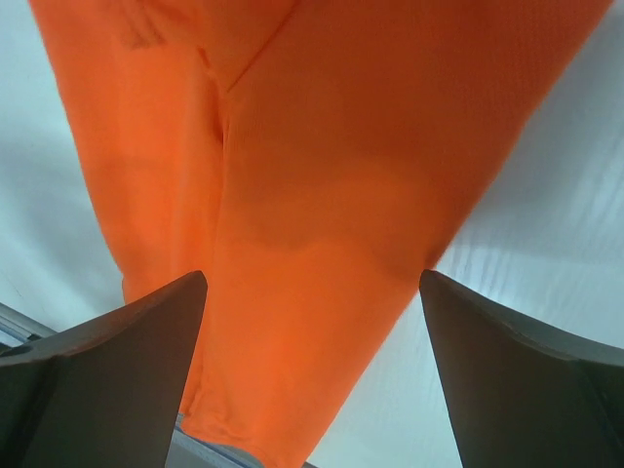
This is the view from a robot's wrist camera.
- Distance of point (486,300) relative to point (257,184)? (Unit: millimetres) Leave out the unit.
= 101
- From this vantage point, how far off is point (192,234)? (Unit: millimetres) Leave out the unit.
= 212
- closer to camera: point (249,23) or point (596,321)?
= point (249,23)
- For this photo, is point (555,399) or point (486,300) closer to the camera?
= point (555,399)
- What depth does the camera see point (257,184) at? (Unit: millimetres) Leave out the unit.
= 164
- Please report the distance between the lens and point (390,386). (Unit: millimetres) Leave out the unit.
= 235
